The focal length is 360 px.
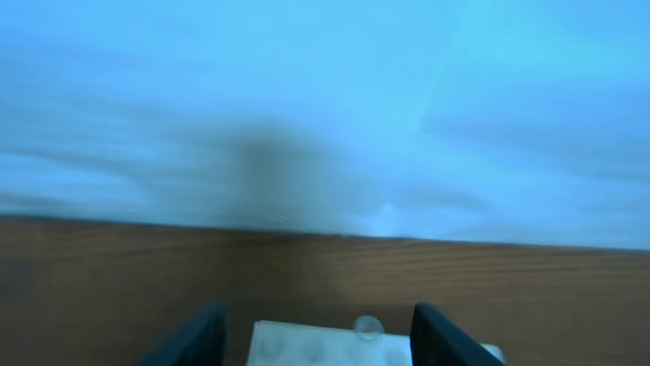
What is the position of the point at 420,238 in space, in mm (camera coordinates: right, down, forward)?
(110, 64, 421)

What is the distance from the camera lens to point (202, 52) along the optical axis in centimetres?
23.7

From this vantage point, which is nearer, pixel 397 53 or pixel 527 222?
pixel 397 53

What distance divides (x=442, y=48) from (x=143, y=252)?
34.0 centimetres

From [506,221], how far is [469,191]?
77 millimetres

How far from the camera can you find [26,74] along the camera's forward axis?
0.247 metres

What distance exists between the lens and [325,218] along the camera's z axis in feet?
1.268

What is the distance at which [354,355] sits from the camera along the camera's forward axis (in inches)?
9.62

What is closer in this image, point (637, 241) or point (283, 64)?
point (283, 64)

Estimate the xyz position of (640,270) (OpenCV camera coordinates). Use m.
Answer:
(0.367, 0.101, 0.426)

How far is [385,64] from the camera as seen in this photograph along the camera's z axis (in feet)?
0.813

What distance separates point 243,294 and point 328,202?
0.124 m

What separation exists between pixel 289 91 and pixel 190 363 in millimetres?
217

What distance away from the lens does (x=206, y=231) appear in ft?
1.300

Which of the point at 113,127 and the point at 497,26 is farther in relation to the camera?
the point at 113,127

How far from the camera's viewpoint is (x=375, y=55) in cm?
24.3

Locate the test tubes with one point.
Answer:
[365, 323]

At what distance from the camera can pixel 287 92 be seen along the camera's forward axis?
0.264m
